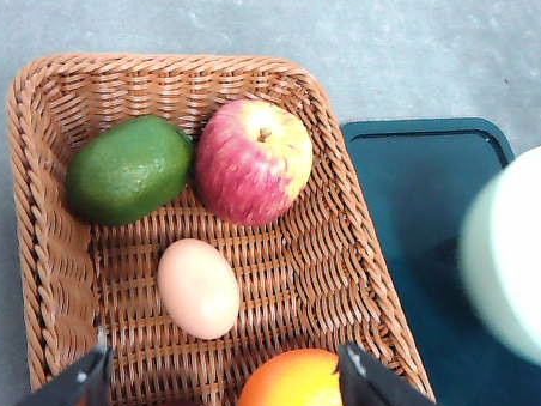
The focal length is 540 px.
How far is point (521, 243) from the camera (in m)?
0.395
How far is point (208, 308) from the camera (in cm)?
29.6
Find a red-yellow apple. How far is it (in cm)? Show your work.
Pixel: (255, 146)
Edge pixels: (224, 218), (279, 108)
Apparent size = sqrt((279 - 224)^2 + (218 - 108)^2) = 123 px
Physical size ≈ 7.5 cm
Depth = focal length * physical size / apparent size = 540 * 7.5 / 123 = 32.9 cm
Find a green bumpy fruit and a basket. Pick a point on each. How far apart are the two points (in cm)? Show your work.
Green bumpy fruit: at (133, 169), depth ≈ 30.2 cm
Basket: at (311, 271), depth ≈ 34.9 cm
Offset across the image ≈ 12.2 cm
Depth offset = 34.9 - 30.2 = 4.7 cm
Straight-line distance = sqrt(offset across the image^2 + depth offset^2) = sqrt(12.2^2 + 4.7^2) = 13.1 cm
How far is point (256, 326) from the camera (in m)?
0.339
